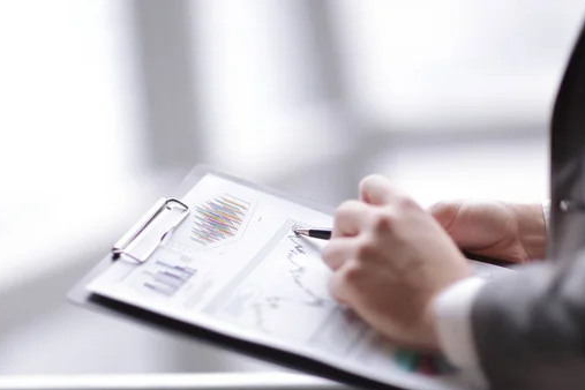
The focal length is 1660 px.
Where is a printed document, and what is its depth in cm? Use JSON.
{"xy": [271, 287], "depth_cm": 123.4}
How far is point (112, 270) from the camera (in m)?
1.214
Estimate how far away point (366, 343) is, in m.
1.160
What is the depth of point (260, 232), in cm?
132.5
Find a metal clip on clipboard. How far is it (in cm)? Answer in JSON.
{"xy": [151, 230], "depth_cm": 127.3}
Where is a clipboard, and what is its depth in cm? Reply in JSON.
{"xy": [230, 342], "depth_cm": 115.0}
